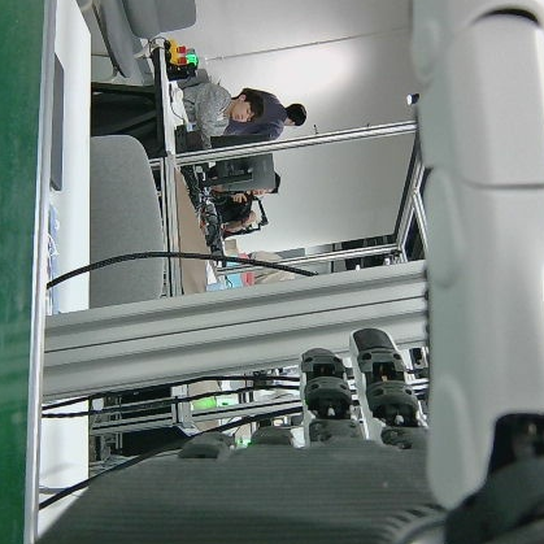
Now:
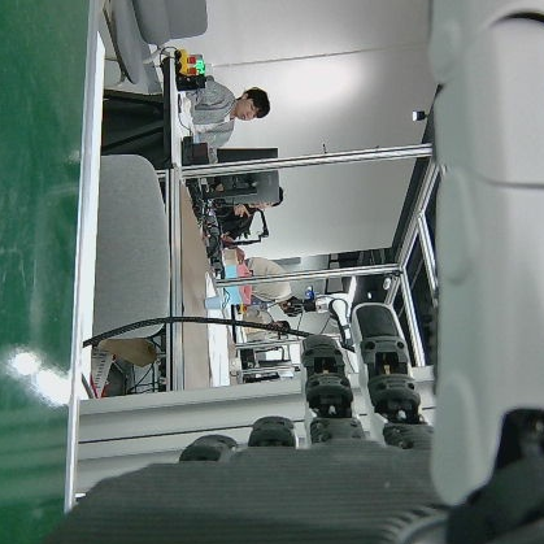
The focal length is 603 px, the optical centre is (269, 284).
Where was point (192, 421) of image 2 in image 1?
[163, 327]
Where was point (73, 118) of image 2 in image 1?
[32, 37]
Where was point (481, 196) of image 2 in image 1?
moved
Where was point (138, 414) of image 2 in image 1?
[113, 324]
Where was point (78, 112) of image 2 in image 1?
[38, 34]
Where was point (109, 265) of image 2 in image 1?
[104, 243]
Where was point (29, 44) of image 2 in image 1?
out of view
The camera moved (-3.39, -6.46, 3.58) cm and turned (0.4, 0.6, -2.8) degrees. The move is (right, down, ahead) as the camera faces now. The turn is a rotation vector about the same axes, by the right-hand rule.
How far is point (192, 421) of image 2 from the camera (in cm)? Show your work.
Same point in image 1: (163, 327)
Lens distortion: small
Corrected for the turn = (163, 327) rotated by (-0.4, -0.6, 2.8) degrees = (154, 326)
Parallax in y = 326 − 421 = -95 px
Pixels from centre = 326 − 284 = 42 px
Depth = (focal length × move down − pixels from centre × move ahead) / parallax = (603 × (-6.46) − 42 × 3.58) / (-95) = (-3895.38 − 150.36) / (-95) = -4045.74 / (-95) = 42.6 cm
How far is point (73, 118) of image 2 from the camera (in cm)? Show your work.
Same point in image 1: (32, 37)
Lens distortion: small
Corrected for the turn = (32, 37) rotated by (-0.4, -0.6, 2.8) degrees = (38, 29)
Parallax in y = 29 − 118 = -89 px
Pixels from centre = 29 − 284 = -255 px
Depth = (focal length × move down − pixels from centre × move ahead) / parallax = (603 × (-6.46) − (-255) × 3.58) / (-89) = (-3895.38 − (-912.9)) / (-89) = -2982.48 / (-89) = 33.5 cm
